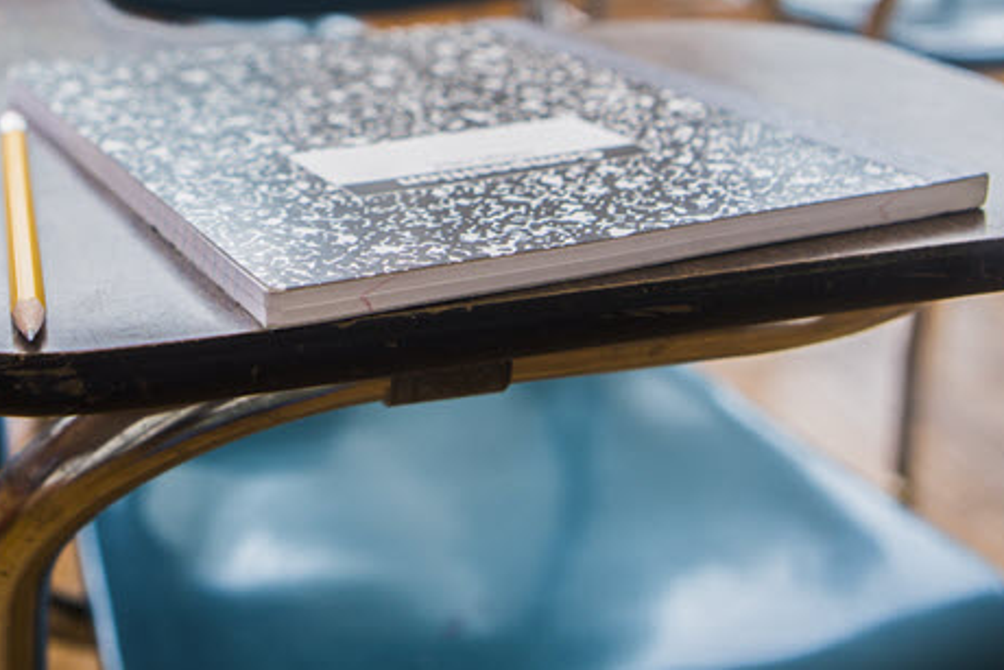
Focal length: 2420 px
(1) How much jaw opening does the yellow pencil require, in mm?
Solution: Around 7 mm across.
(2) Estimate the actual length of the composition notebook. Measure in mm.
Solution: That's around 303 mm.
